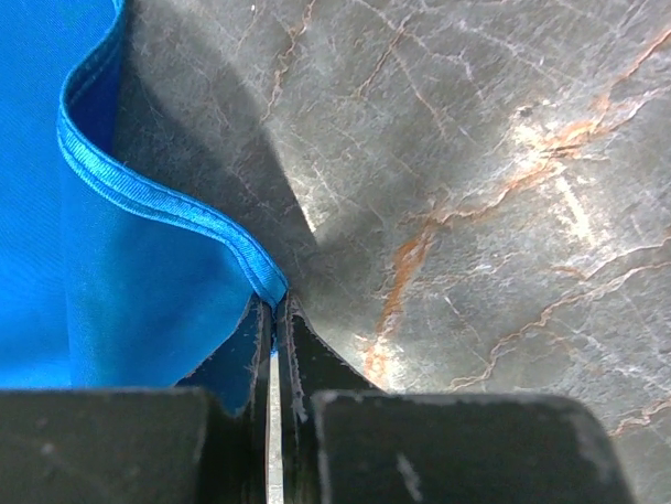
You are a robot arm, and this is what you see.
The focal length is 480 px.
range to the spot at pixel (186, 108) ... 0.137 m
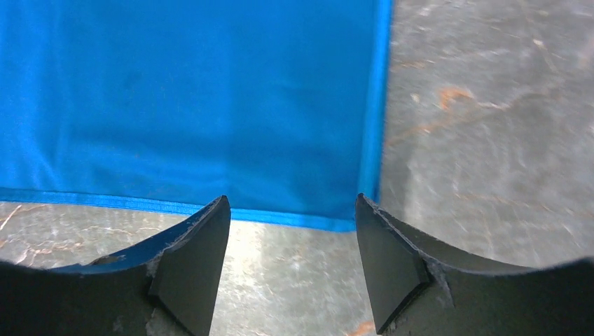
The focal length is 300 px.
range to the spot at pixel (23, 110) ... 0.249 m
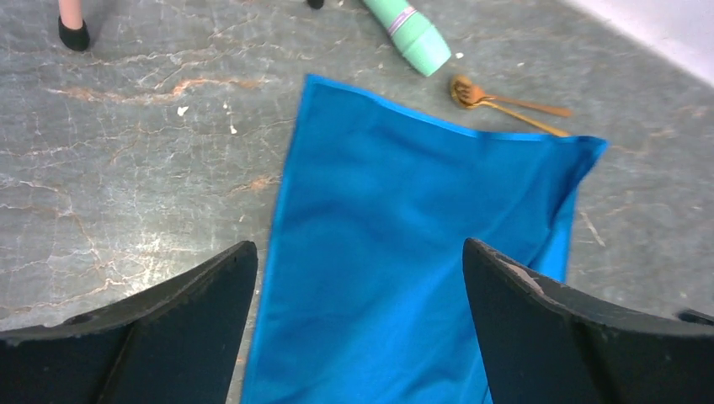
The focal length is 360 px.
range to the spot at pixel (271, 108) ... 0.364 m
